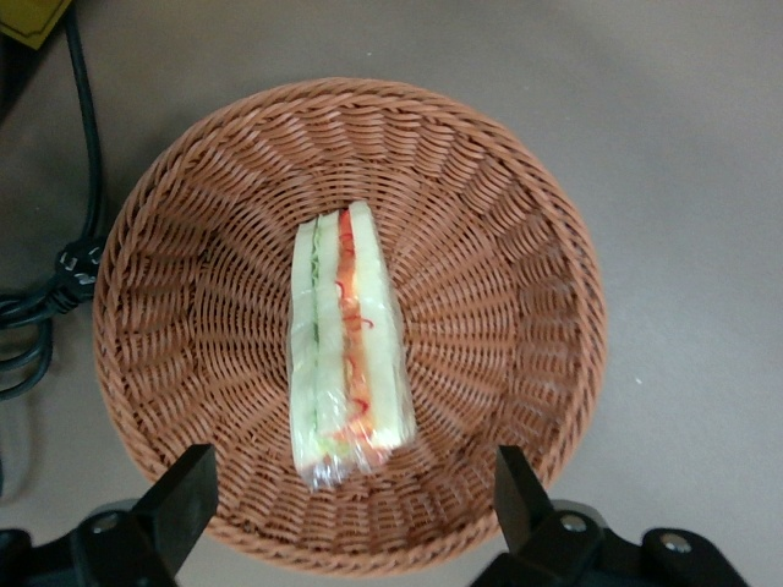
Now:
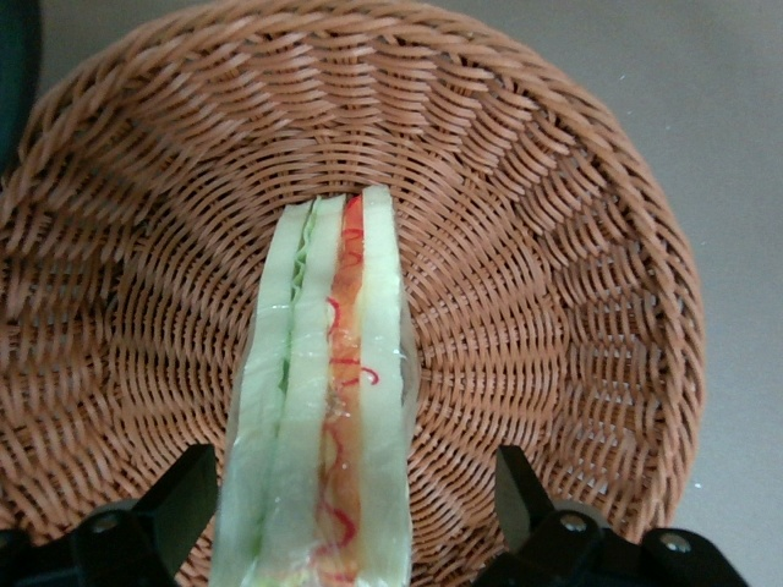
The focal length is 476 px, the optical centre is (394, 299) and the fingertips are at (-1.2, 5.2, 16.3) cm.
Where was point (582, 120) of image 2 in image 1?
[485, 136]
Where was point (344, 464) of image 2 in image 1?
[357, 374]
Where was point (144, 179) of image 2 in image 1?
[201, 222]
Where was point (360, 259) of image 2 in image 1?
[353, 253]
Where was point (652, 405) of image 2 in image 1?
[573, 322]
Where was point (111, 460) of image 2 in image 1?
[209, 420]
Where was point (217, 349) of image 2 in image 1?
[268, 331]
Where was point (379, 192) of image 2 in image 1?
[360, 205]
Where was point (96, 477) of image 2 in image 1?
[202, 431]
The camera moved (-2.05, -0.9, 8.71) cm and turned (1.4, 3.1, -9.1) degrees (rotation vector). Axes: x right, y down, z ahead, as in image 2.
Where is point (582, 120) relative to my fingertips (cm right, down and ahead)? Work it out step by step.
In image 1: (485, 136)
Lens distortion: small
Corrected for the turn = (485, 136) rotated by (-1.4, -3.1, 9.1) degrees = (481, 164)
Parallax in x = 481 - 582 = -101 px
Pixels from centre = 481 - 394 = 87 px
Depth = (focal length * move right - pixels from centre * move ahead) / parallax = (476 * (-2.05) - 87 * 8.71) / (-101) = (-975.8 - 757.77) / (-101) = -1733.57 / (-101) = 17.2 cm
Right of the camera = (x - centre x) * depth / focal length = (582 - 394) * 17.2 / 476 = 6.8 cm
Down from the camera = (y - centre y) * depth / focal length = (120 - 299) * 17.2 / 476 = -6.5 cm
Offset = (right, down, depth) - fingertips = (6.8, -6.5, 17.2) - (-1.2, 5.2, 16.3) = (8.0, -11.7, 0.9) cm
Between the fingers? no
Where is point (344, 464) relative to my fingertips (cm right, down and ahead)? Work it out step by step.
In image 1: (357, 374)
Lens distortion: small
Corrected for the turn = (357, 374) rotated by (-1.4, -3.1, 9.1) degrees = (318, 378)
Parallax in y = 378 - 464 = -86 px
Pixels from centre = 378 - 299 = 79 px
Depth = (focal length * move down - pixels from centre * move ahead) / parallax = (476 * (-0.9) - 79 * 8.71) / (-86) = (-428.4 - 688.09) / (-86) = -1116.49 / (-86) = 13.0 cm
Right of the camera = (x - centre x) * depth / focal length = (344 - 394) * 13.0 / 476 = -1.4 cm
Down from the camera = (y - centre y) * depth / focal length = (464 - 299) * 13.0 / 476 = 4.5 cm
Offset = (right, down, depth) - fingertips = (-1.4, 4.5, 13.0) - (-1.2, 5.2, 16.3) = (-0.2, -0.7, -3.3) cm
Between the fingers? maybe
